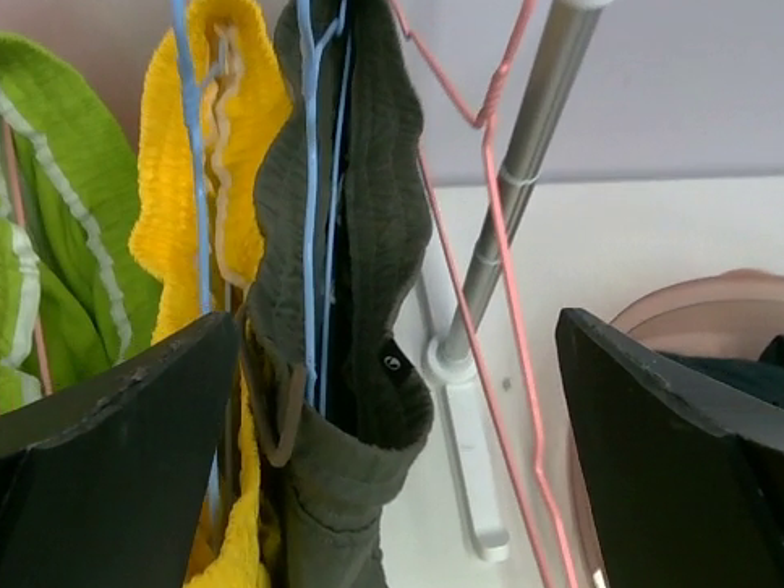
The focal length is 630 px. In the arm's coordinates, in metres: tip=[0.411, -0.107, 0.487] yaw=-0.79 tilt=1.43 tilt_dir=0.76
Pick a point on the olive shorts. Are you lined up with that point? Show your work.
Olive shorts: at (373, 178)
Where the gripper would land, going straight down: (366, 433)
Offset right in the image ≈ 0.005 m
Offset up in the image ≈ 0.171 m
Image right, in the arm's axes = (cos(yaw), sin(yaw)) = (cos(-0.79), sin(-0.79)) = (0.704, -0.710)
Image up, in the arm's axes = (-sin(yaw), cos(yaw)) = (0.710, 0.704)
Move = offset right * image right + offset up * image up = 0.005 * (0.704, -0.710) + 0.171 * (0.710, 0.704) = (0.125, 0.117) m
Goal = tip + move = (0.411, -0.107) + (0.125, 0.117) = (0.536, 0.010) m
Length of the move = sqrt(0.125^2 + 0.117^2) = 0.171 m
Lined up (within 0.02 m)? 0.171 >= 0.02, so no
